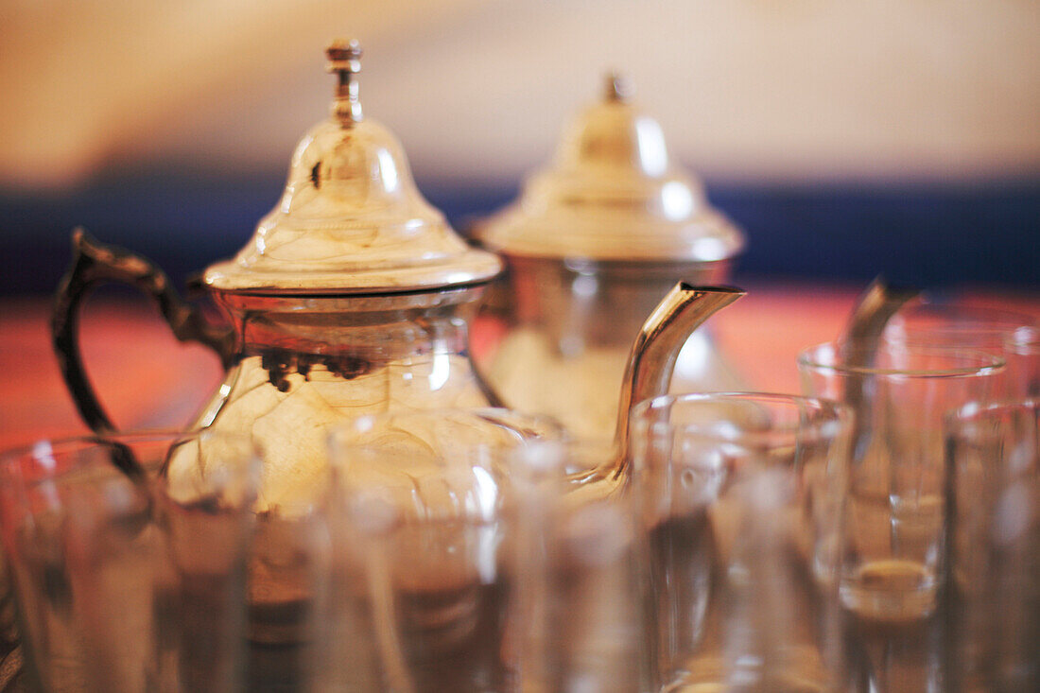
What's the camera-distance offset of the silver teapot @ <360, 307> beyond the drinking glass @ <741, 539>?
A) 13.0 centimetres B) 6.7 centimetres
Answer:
B
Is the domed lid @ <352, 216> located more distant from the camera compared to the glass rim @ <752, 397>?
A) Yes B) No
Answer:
A
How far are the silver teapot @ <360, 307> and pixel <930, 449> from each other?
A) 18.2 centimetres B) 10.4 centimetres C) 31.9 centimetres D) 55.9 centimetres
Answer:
A
